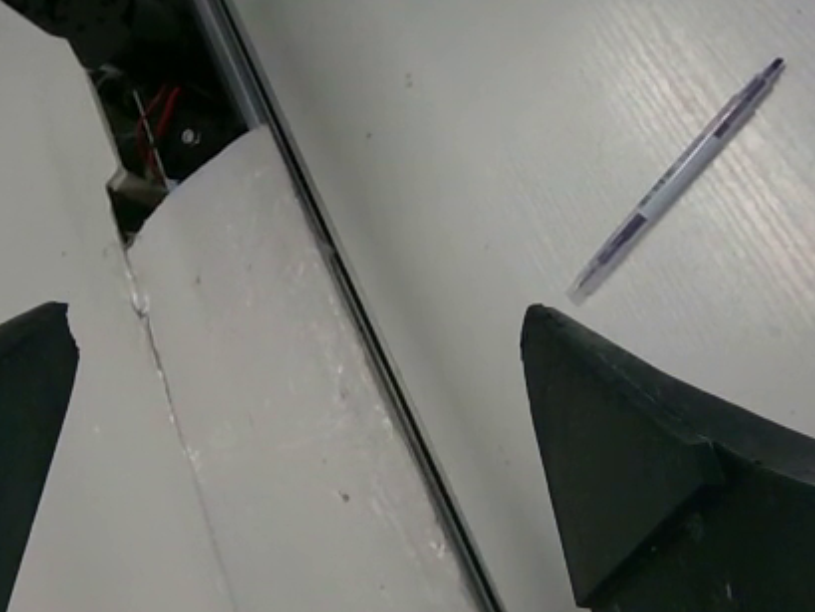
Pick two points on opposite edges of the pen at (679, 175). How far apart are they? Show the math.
True size ≈ 14.6 cm
Edges: (571, 298), (782, 60)
Size in pixels = √((782 − 571)² + (298 − 60)²) = 318 px
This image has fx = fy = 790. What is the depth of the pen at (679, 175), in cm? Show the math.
Distance = focal length × true size / size in pixels = 790 × 14.6 / 318 = 36.3 cm
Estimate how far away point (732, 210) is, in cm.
35.5
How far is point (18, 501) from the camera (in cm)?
12.3
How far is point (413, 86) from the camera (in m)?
0.46
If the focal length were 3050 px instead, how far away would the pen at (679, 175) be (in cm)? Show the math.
Distance = focal length × true size / size in pixels = 3050 × 14.6 / 318 = 140.0 cm
